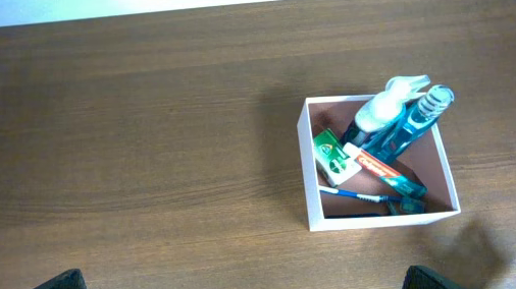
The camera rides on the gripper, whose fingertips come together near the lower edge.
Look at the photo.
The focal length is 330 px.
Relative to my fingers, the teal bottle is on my right.
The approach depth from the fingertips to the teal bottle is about 14.0 in.
